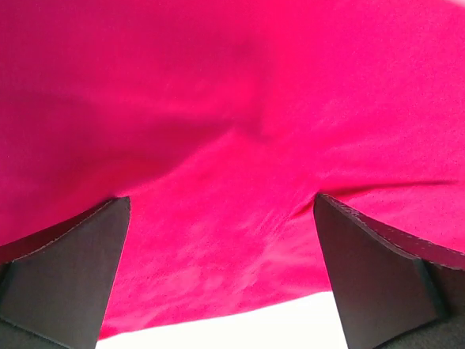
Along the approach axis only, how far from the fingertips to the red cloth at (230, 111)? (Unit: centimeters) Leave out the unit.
3.4
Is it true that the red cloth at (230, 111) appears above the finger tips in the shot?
yes
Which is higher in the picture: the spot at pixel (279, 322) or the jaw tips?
the jaw tips
